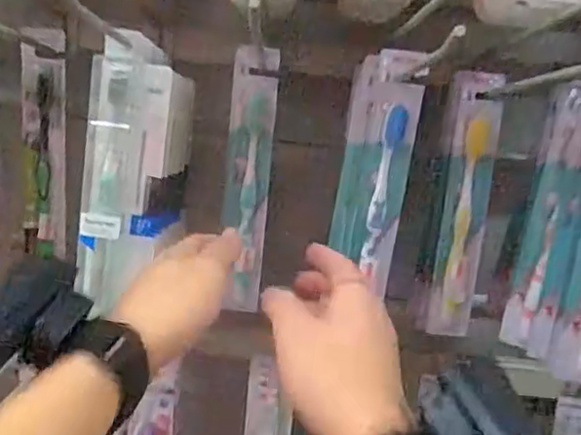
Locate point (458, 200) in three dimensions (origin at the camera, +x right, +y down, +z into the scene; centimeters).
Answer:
(14.0, -1.4, 55.3)

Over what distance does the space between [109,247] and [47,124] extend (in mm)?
154

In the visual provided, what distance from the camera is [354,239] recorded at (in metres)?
0.512

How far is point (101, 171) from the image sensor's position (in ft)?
1.530

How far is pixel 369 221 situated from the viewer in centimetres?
50.4

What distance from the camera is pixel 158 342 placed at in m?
0.326

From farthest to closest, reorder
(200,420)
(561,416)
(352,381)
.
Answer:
1. (200,420)
2. (561,416)
3. (352,381)

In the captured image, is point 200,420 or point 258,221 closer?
point 258,221

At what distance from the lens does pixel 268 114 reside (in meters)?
0.536

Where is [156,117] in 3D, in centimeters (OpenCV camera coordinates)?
(-9.9, -7.4, 47.0)

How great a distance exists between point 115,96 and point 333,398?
271mm

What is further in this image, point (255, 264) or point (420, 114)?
point (255, 264)

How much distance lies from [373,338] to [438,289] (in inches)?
9.27

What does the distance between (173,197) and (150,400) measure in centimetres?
18.1

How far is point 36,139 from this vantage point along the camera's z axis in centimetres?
55.3

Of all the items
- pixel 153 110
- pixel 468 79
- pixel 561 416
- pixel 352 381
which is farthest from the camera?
pixel 561 416

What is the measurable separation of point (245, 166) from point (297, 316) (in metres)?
0.219

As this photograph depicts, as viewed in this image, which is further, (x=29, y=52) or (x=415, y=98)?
(x=29, y=52)

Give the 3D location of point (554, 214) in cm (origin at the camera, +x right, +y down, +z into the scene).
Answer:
(21.3, -0.2, 54.4)

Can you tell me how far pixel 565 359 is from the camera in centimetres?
50.4

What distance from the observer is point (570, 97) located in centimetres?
54.0

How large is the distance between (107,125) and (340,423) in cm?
27.4

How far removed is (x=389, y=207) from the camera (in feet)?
1.661
